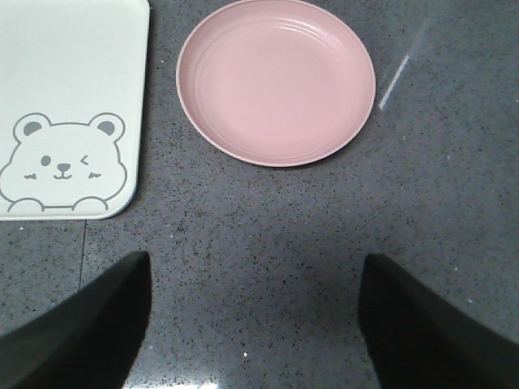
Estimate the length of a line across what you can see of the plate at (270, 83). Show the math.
Real size ≈ 19.6 cm
Edge pixels: (176, 83), (375, 83)
Size in pixels = 375 - 176 = 199 px
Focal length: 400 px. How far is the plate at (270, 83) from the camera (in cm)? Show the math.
Depth = focal length · real size / size in pixels = 400 · 19.6 / 199 = 39.4 cm
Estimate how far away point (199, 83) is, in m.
0.409
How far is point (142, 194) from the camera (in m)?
0.377
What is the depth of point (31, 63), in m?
0.415
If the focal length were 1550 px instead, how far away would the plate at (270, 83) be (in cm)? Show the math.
Depth = focal length · real size / size in pixels = 1550 · 19.6 / 199 = 152.7 cm
